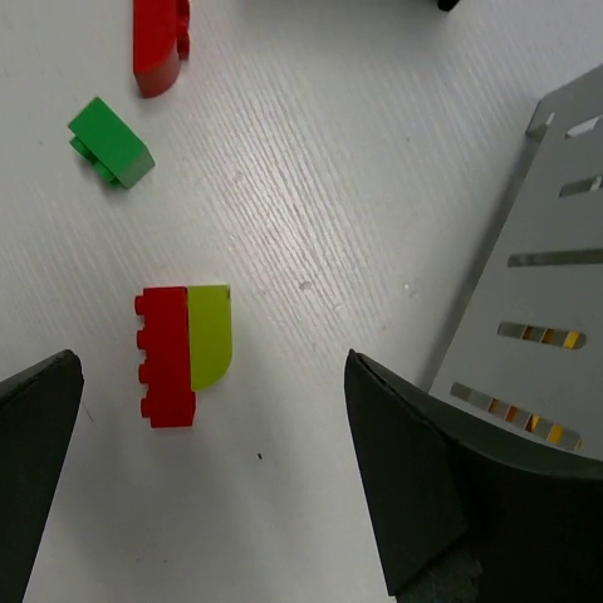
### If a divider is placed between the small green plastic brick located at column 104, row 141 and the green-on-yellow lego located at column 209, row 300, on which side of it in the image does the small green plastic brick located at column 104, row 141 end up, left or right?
left

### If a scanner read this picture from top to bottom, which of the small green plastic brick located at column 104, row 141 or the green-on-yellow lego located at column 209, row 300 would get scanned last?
the green-on-yellow lego

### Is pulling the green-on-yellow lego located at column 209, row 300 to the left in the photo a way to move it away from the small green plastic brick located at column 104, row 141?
no

